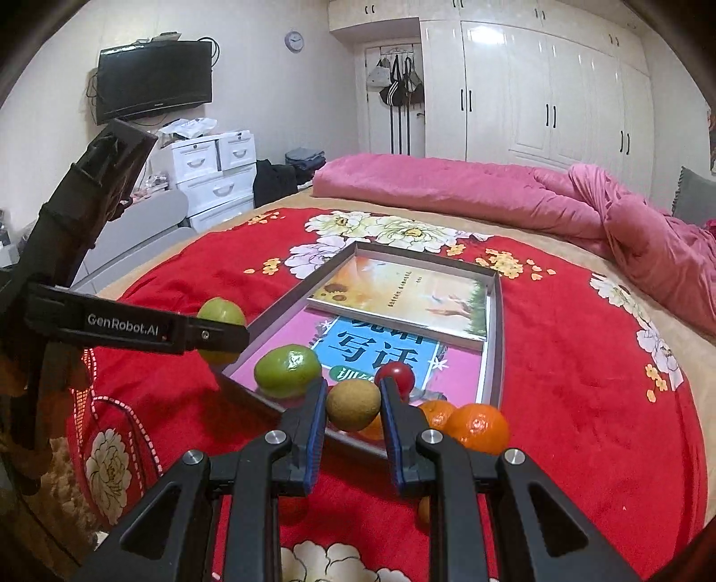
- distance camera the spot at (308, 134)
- about 223.6 cm
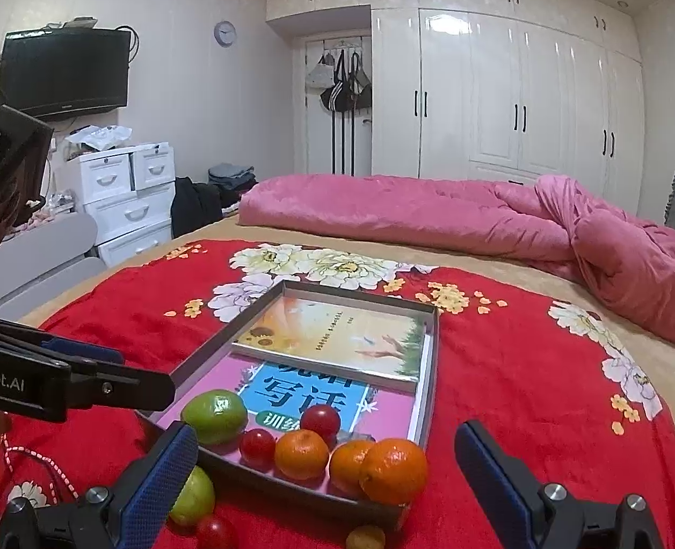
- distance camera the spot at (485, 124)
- about 227.5 cm
